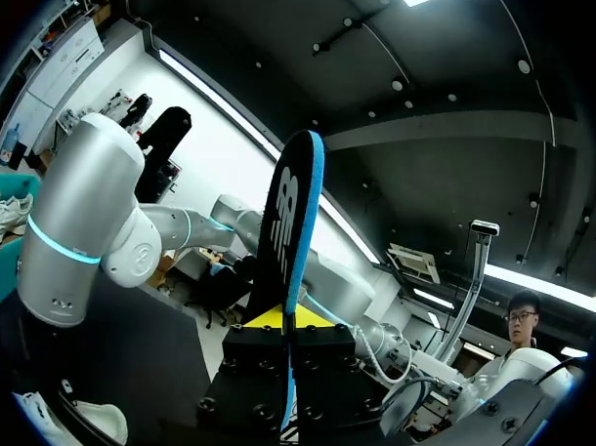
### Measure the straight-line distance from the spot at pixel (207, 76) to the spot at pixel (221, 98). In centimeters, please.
43.6

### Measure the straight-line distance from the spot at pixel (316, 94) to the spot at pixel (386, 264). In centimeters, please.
387.5

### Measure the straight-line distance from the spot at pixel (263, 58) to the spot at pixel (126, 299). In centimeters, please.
326.9

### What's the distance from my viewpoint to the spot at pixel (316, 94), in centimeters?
253.8

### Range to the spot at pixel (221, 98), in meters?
2.403

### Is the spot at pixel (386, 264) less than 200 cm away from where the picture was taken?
No.

